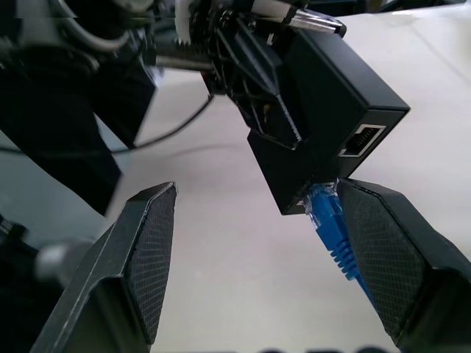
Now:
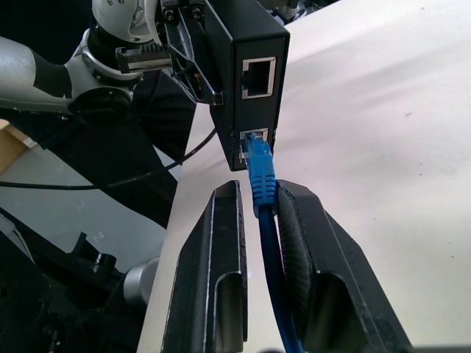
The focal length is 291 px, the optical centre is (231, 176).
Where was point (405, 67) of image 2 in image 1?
hidden
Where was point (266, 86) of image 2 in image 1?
moved
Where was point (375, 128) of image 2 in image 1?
hidden
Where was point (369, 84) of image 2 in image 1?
hidden
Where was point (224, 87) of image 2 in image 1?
moved
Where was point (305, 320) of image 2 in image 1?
on the gripper
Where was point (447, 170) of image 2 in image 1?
hidden
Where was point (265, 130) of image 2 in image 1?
moved
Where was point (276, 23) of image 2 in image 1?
moved
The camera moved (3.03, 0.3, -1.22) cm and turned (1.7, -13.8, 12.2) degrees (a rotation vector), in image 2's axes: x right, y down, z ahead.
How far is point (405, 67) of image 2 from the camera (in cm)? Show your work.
Match in image 1: hidden, so can't triangulate
Estimated depth ≈ 27.4 cm
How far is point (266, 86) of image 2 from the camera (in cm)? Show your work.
Match in image 1: it moved, so can't triangulate
Estimated depth ≈ 10.3 cm
